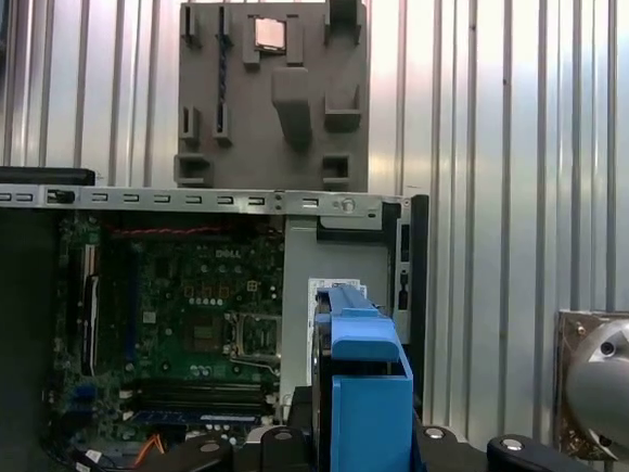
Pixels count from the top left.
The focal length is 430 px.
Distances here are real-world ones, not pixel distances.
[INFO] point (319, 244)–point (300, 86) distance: 4.9 in
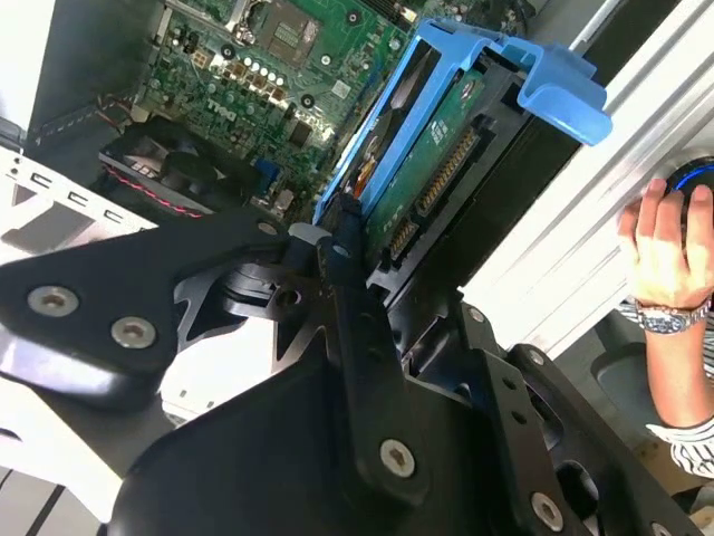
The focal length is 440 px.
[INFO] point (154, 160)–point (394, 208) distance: 9.3 in
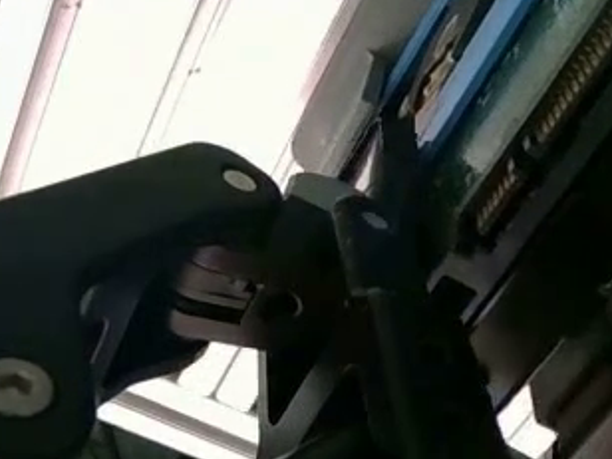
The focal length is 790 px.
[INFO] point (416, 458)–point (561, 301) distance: 1.5 in
